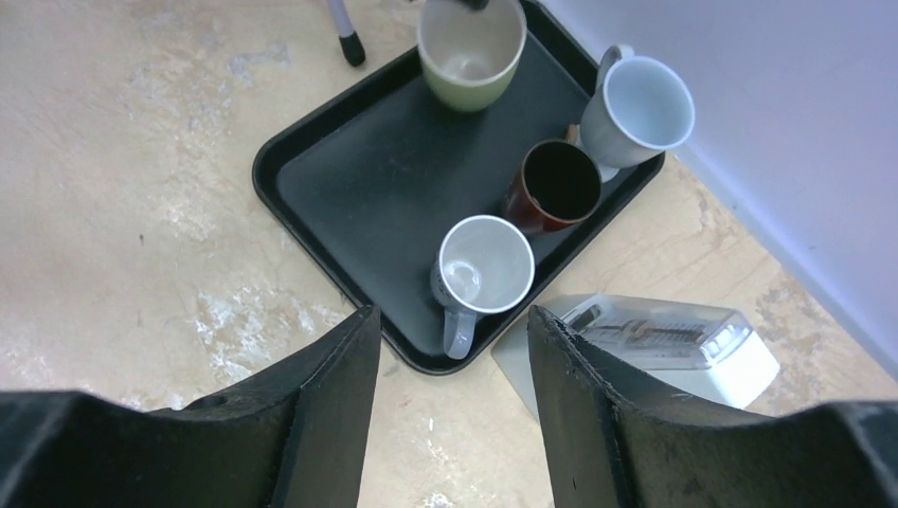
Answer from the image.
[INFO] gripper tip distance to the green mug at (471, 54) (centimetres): 33.8
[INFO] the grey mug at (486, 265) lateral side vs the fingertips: right
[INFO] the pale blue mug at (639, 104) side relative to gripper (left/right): right
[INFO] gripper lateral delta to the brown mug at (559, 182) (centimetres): right by 8.8
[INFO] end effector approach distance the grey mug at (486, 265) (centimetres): 17.5
